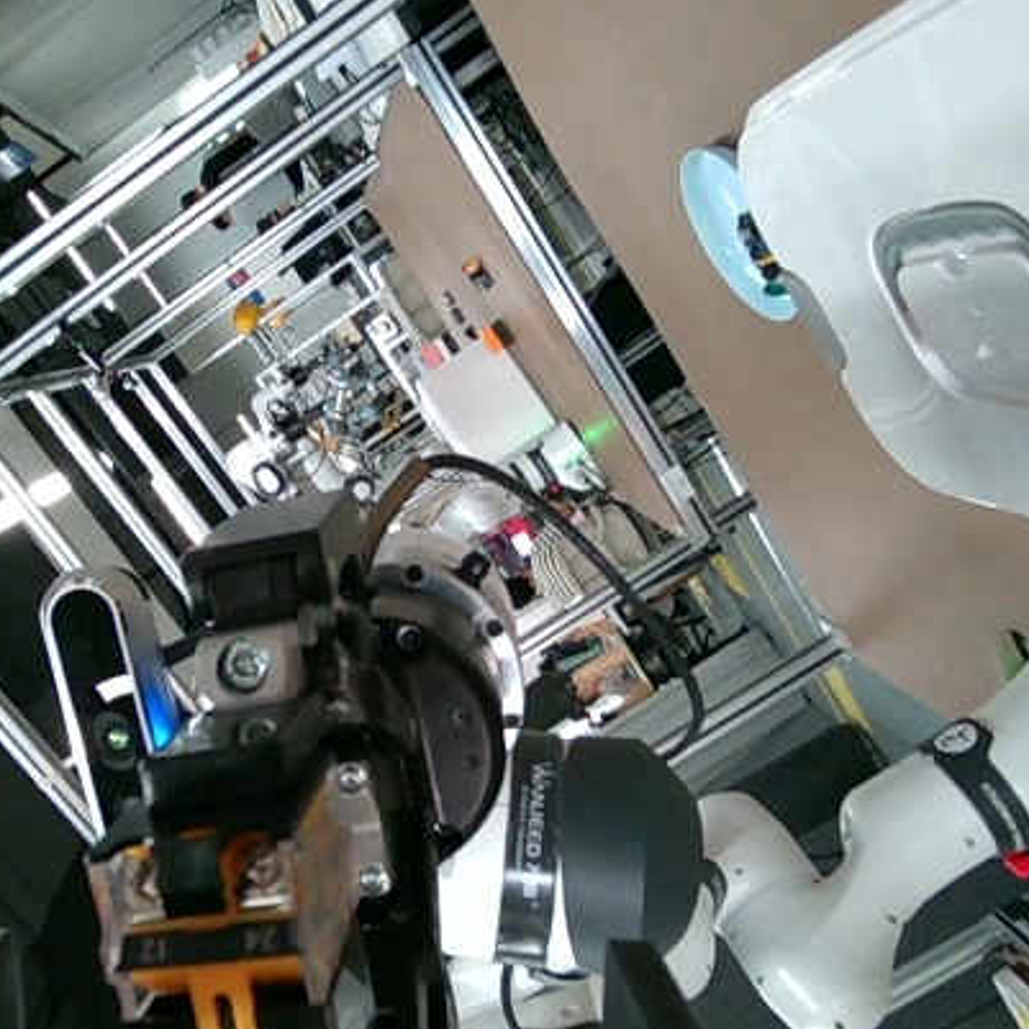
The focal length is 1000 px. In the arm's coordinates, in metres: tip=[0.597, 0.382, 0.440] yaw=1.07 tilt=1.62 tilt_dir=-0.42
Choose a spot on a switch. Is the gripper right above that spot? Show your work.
Switch: pixel (232, 950)
Where the gripper would land: (328, 955)
Offset right in the picture ~ -0.016 m
Offset up in the picture ~ 0.013 m
Picture right, in the arm's axes = (cos(yaw), sin(yaw)) = (cos(1.07), sin(1.07)) = (0.480, 0.877)
Picture up, in the arm's axes = (-sin(yaw), cos(yaw)) = (-0.877, 0.480)
Move = offset right * picture right + offset up * picture up = -0.016 * (0.480, 0.877) + 0.013 * (-0.877, 0.480) = (-0.019, -0.008) m
New position = tip + move = (0.597, 0.382) + (-0.019, -0.008) = (0.578, 0.374) m
Length of the move = sqrt((-0.019)**2 + (-0.008)**2) = 0.021 m
Lined up (within 0.02 m)? 0.021 >= 0.02, so no
